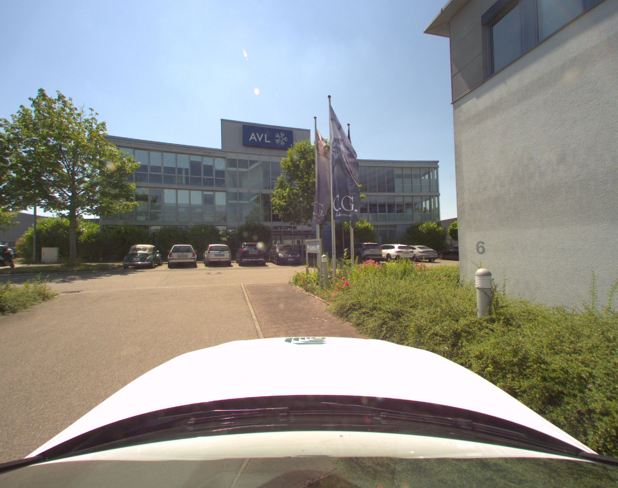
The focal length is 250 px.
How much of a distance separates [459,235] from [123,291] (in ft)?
37.0

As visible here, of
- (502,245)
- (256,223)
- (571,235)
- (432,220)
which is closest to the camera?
(571,235)

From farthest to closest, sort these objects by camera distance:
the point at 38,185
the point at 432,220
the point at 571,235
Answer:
the point at 432,220 > the point at 38,185 > the point at 571,235

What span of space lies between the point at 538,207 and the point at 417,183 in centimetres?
2813

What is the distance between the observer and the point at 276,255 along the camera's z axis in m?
18.8

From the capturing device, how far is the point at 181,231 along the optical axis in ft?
72.9

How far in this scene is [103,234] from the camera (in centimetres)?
2046

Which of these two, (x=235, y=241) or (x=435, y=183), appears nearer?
(x=235, y=241)

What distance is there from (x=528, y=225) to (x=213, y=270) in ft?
46.4

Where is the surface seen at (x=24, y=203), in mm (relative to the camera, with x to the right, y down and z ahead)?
(-15260, -2151, 13075)

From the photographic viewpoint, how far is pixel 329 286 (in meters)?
7.72

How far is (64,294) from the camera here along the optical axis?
7605 millimetres

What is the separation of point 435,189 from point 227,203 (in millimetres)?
25639

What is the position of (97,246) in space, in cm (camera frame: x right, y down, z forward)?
(-1609, 16, 1876)

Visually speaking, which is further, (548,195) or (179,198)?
(179,198)

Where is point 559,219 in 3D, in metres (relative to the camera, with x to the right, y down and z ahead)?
(5.76, -0.55, 6.05)

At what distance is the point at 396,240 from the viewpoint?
28873 mm

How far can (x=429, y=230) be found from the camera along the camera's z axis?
28120mm

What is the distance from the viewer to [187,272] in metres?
14.0

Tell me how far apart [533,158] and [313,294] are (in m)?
6.70

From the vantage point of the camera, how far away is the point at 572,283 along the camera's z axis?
5848 millimetres

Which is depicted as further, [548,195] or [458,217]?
[458,217]

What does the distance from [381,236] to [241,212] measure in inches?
685
